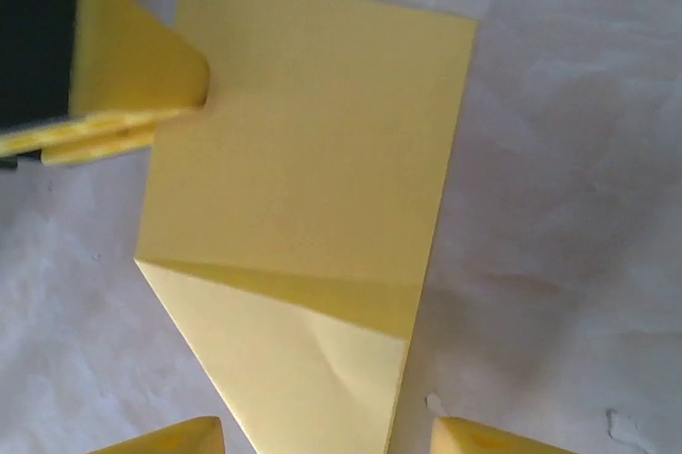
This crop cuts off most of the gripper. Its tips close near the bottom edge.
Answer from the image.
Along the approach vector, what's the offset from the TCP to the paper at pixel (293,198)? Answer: 82 millimeters
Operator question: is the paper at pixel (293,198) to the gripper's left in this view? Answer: yep
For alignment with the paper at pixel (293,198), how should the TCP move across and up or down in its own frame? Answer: 11 millimeters to the left / 22 millimeters up
